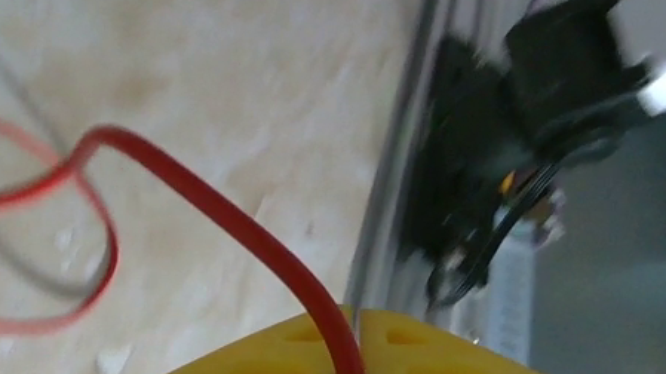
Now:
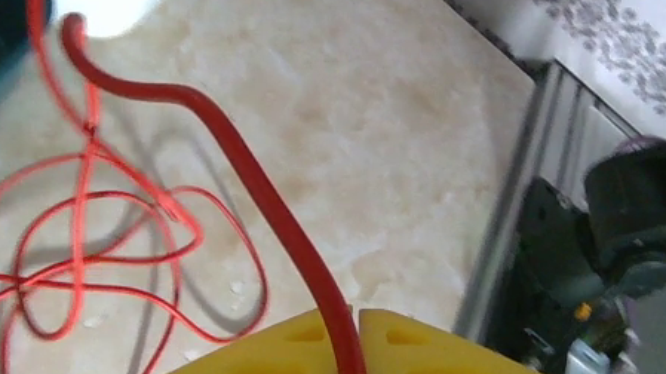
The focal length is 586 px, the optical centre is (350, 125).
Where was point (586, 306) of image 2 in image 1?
[511, 176]
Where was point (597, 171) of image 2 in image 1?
[521, 30]
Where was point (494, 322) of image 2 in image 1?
[409, 215]
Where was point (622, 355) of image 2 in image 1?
[549, 220]
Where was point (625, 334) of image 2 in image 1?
[553, 201]
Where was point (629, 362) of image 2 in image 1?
[556, 224]
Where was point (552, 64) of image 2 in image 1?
out of view
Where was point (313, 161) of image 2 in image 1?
[160, 47]
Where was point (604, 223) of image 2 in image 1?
[532, 90]
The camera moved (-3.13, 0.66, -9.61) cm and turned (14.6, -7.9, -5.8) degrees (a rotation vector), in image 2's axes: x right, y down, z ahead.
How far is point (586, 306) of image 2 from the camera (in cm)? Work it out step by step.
Same point in image 1: (511, 176)
Lens distortion: small
Corrected for the turn = (511, 176) rotated by (-14.6, 7.9, 5.8) degrees = (601, 363)
Shift in y = 363 - 306 = 57 px
Pixels from centre = 363 - 125 = 238 px
Depth = (focal length × move down - pixels from centre × move ahead) / shift = (586 × 0.66 - 238 × (-9.61)) / 57 = (386.76 - (-2287.18)) / 57 = 2673.94 / 57 = 46.9 cm
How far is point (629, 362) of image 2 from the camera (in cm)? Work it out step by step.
Same point in image 1: (556, 224)
Lens distortion: small
Corrected for the turn = (556, 224) rotated by (-14.6, 7.9, 5.8) degrees = (655, 429)
Shift in y = 429 - 362 = 67 px
Pixels from centre = 429 - 125 = 304 px
Depth = (focal length × move down - pixels from centre × move ahead) / shift = (586 × 0.66 - 304 × (-9.61)) / 67 = (386.76 - (-2921.44)) / 67 = 3308.2 / 67 = 49.4 cm
